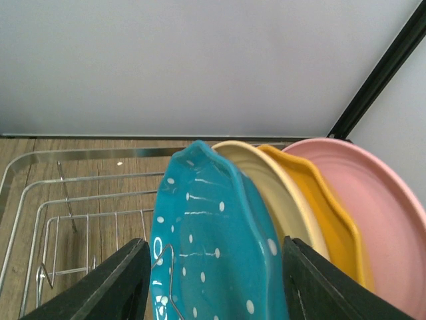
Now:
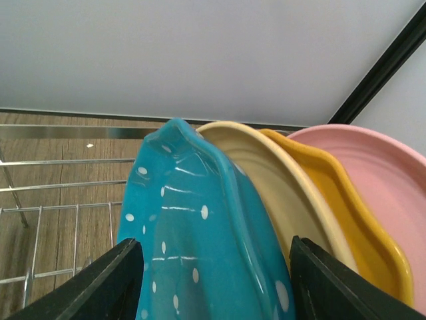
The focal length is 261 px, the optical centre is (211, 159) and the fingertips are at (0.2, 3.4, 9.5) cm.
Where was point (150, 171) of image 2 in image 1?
[176, 180]
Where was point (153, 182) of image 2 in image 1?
[179, 190]
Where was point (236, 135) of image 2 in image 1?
[241, 151]
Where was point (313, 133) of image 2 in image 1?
[304, 146]
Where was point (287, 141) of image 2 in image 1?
[281, 154]
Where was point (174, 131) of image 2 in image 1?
[197, 150]
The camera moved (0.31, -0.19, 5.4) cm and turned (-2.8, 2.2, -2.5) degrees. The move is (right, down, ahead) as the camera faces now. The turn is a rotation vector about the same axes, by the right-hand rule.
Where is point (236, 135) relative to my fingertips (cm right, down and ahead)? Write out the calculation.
Match in image 1: (241, 151)
Lens distortion: small
Corrected for the turn = (241, 151) rotated by (2.8, -2.2, 2.5) degrees = (232, 139)
Disparity in x = 232 − 236 = -4 px, too small to triangulate
Estimated depth ≈ 14.2 cm
Right of the camera = (x − centre x) × depth ÷ focal length = (236 − 211) × 14.2 ÷ 261 = 1.4 cm
Down from the camera = (y − centre y) × depth ÷ focal length = (135 − 159) × 14.2 ÷ 261 = -1.3 cm
Offset = (right, down, depth) − fingertips = (1.4, -1.3, 14.2) − (0.2, 3.4, 9.5) = (1.2, -4.7, 4.7) cm
Would closing now pinch that exact spot? no
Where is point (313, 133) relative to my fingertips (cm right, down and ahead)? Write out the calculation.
Match in image 1: (304, 146)
Lens distortion: small
Corrected for the turn = (304, 146) rotated by (2.8, -2.2, 2.5) degrees = (294, 137)
Disparity in x = 294 − 313 = -19 px
Pixels from centre = 294 − 211 = 83 px
Depth = (focal length × move right − pixels from centre × move ahead) ÷ disparity = (261 × 0.31 − 83 × 5.4) ÷ (-19) = (80.91 − 448.2) ÷ (-19) = -367.29 ÷ (-19) = 19.3 cm
Right of the camera = (x − centre x) × depth ÷ focal length = (313 − 211) × 19.3 ÷ 261 = 7.5 cm
Down from the camera = (y − centre y) × depth ÷ focal length = (133 − 159) × 19.3 ÷ 261 = -1.9 cm
Offset = (right, down, depth) − fingertips = (7.5, -1.9, 19.3) − (0.2, 3.4, 9.5) = (7.3, -5.3, 9.8) cm
Would closing now pinch that exact spot? no
